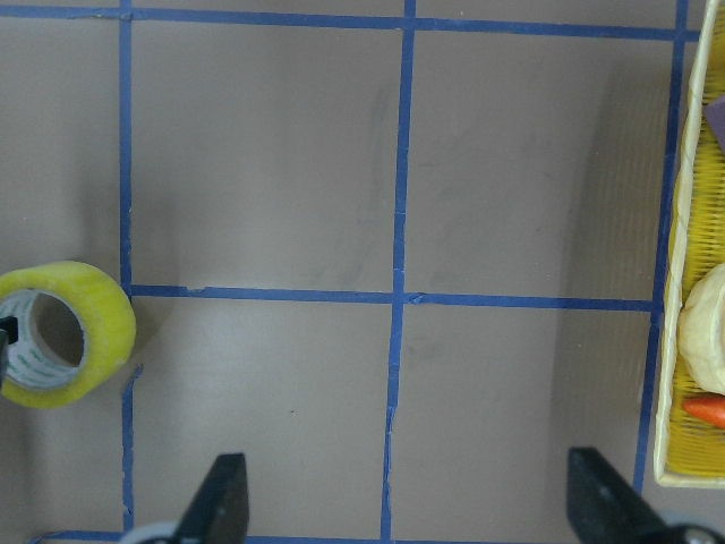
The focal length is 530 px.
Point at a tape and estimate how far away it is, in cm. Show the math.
Position in the image: (43, 379)
Opposite edges: (67, 262), (69, 401)
Apparent size = sqrt((69 - 67)**2 + (401 - 262)**2) = 139 px
True size ~ 11.2 cm
Depth = focal length * true size / apparent size = 530 * 11.2 / 139 = 42.7 cm
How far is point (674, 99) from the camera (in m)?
0.458
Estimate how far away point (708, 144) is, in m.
0.458
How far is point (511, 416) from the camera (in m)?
0.488
